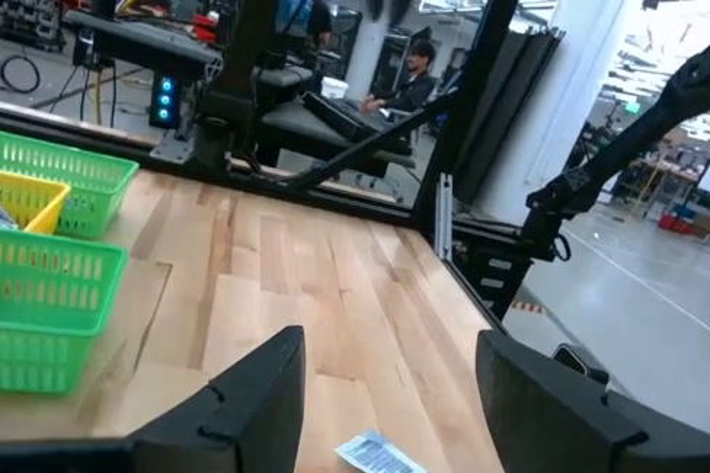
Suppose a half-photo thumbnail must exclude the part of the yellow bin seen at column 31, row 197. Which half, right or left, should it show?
Right.
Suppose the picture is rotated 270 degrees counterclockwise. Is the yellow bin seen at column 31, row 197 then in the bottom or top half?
Top.
